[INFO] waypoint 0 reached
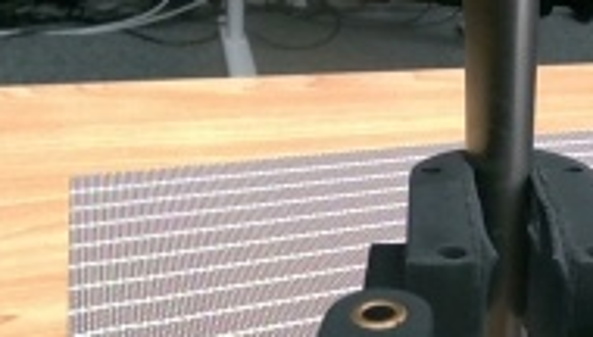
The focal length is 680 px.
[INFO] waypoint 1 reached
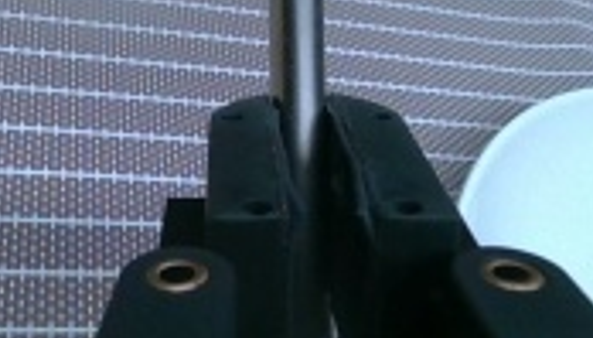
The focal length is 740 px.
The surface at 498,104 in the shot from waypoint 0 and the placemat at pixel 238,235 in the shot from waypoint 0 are 24cm apart.
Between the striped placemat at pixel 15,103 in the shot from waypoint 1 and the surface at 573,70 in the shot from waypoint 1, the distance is 19cm.
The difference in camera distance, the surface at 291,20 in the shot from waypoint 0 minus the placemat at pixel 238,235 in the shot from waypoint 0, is 167cm.
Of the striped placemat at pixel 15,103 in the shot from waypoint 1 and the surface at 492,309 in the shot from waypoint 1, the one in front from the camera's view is the surface at 492,309 in the shot from waypoint 1.
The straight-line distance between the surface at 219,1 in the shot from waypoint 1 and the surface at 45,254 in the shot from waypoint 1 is 10cm.
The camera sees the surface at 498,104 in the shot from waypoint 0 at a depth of 9cm.
